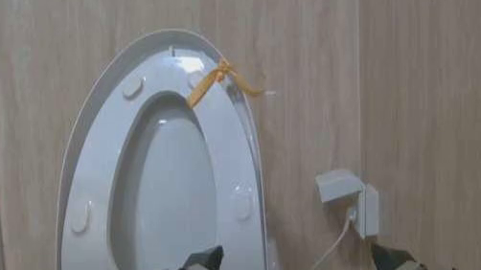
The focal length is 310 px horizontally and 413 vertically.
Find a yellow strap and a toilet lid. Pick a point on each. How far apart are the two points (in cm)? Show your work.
Yellow strap: pixel (224, 69), depth ≈ 60.5 cm
Toilet lid: pixel (161, 184), depth ≈ 62.6 cm
Difference across the image ≈ 21.4 cm
Depth difference = 62.6 − 60.5 = 2.1 cm
Distance = √(difference across the image² + depth difference²) = √(21.4² + 2.1²) = 21.5 cm
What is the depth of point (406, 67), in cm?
63.4
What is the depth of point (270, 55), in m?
0.906
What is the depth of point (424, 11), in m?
0.558
